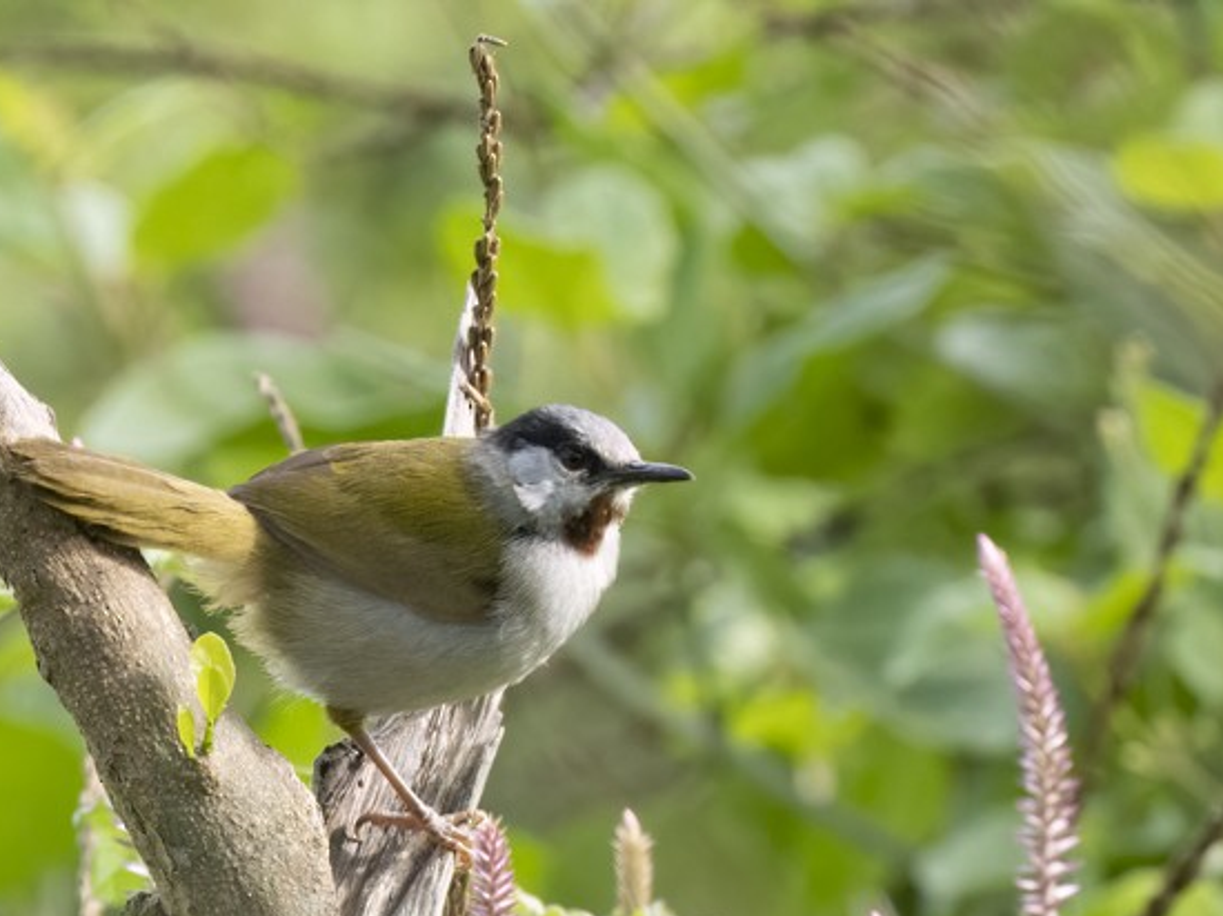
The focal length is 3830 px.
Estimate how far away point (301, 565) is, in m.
0.728
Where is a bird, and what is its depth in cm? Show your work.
Location: (388, 559)
Endpoints: (14, 472), (614, 565)
Apparent size = √((614 − 14)² + (565 − 472)²) = 607 px
Actual size ≈ 11.5 cm
Distance = focal length × actual size ÷ apparent size = 3830 × 11.5 ÷ 607 = 72.6 cm
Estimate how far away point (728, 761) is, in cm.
89.8
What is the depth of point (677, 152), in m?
0.932
